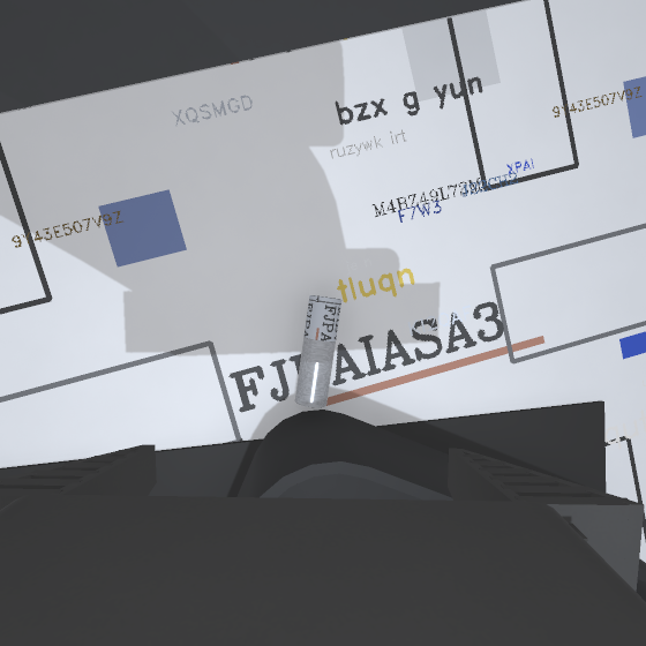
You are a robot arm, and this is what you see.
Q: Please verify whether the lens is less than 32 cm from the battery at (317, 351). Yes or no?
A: Yes
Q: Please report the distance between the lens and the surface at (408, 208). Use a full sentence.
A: The distance between the lens and the surface at (408, 208) is 26.2 cm.
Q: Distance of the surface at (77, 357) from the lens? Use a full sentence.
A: The surface at (77, 357) appears at a camera distance of 24.8 cm.
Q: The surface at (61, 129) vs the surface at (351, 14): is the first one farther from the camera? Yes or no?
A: No
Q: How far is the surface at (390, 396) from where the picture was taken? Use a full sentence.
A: Measured from the camera, the surface at (390, 396) is 27.1 cm away.
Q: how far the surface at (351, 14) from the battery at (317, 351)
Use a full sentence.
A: Between the surface at (351, 14) and the battery at (317, 351), the distance is 108.1 cm.
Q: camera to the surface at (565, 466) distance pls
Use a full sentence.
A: The surface at (565, 466) lies at roughly 28.6 cm from the camera.
